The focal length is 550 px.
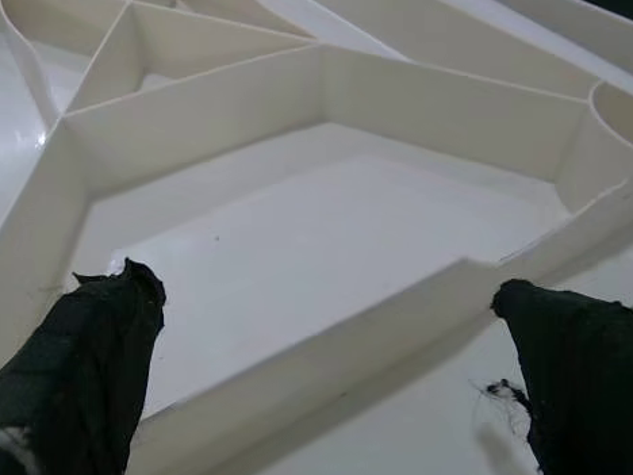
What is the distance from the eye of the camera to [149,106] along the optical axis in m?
0.20

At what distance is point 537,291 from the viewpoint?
97 millimetres

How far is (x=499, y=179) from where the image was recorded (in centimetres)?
20.2

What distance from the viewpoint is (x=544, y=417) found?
0.09 meters

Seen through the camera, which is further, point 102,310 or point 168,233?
point 168,233

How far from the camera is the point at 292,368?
0.427ft

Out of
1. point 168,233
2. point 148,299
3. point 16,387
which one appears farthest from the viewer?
point 168,233

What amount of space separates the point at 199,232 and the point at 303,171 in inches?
1.84

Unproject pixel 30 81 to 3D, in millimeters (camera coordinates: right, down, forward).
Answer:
(-121, -66, 230)

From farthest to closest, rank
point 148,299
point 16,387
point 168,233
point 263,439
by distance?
point 168,233 > point 263,439 > point 148,299 > point 16,387

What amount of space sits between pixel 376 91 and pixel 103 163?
10.6cm

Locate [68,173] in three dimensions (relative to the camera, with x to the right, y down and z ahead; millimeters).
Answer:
(-84, -21, 184)

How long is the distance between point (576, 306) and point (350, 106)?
15.3 cm

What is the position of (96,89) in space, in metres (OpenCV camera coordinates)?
(-0.087, -0.058, 0.216)

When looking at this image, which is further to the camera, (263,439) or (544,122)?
(544,122)

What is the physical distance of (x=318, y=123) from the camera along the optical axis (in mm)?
224

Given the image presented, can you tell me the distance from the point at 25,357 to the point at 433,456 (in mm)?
96

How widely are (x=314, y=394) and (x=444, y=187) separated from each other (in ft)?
0.32

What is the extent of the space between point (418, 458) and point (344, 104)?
13.9cm

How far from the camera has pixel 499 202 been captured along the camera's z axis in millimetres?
192

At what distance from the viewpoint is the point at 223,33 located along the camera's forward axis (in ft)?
0.78

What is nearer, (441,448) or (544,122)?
(441,448)

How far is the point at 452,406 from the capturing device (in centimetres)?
13.8
